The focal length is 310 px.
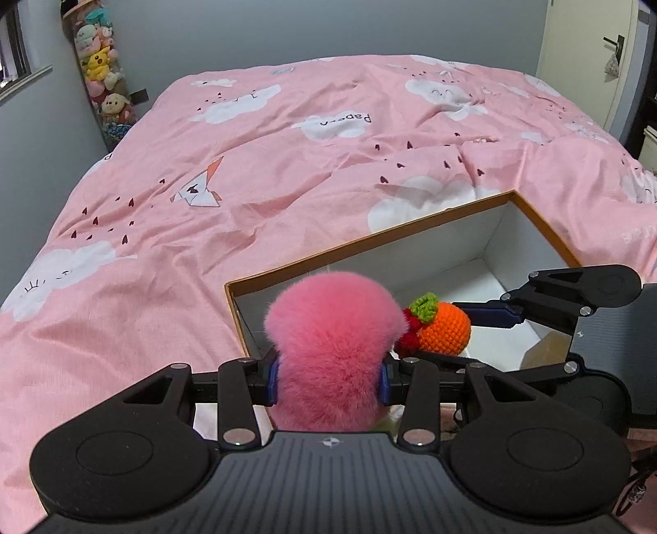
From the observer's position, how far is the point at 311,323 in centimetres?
11.4

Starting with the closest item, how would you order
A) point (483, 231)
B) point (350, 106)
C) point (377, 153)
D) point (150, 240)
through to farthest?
point (483, 231)
point (150, 240)
point (377, 153)
point (350, 106)

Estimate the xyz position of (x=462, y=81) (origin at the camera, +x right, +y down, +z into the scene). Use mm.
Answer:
(430, -632, 787)

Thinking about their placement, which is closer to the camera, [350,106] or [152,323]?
[152,323]

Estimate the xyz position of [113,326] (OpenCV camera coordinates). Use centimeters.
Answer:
(-20.9, 5.0, 24.0)

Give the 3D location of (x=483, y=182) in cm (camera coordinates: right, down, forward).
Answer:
(22.0, -13.3, 38.8)

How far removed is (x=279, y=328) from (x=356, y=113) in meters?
0.575

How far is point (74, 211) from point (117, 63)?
5.401ft

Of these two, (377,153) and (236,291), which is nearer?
(236,291)

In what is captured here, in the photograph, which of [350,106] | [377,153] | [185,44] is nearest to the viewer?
[377,153]

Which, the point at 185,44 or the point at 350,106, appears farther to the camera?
the point at 185,44

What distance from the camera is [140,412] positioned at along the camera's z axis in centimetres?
6.1

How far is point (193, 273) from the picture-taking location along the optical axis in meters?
0.317

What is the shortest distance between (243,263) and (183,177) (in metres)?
0.253

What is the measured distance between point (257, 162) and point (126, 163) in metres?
0.308

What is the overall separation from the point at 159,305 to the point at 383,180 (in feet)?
0.985

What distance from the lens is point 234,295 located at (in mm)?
209

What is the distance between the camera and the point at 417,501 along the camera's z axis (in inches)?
1.66

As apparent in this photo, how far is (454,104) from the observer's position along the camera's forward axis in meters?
0.638

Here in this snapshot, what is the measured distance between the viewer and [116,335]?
0.238 meters

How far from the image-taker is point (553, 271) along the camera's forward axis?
168 millimetres

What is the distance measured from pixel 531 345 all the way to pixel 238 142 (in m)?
0.565

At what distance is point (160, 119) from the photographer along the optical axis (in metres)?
0.636
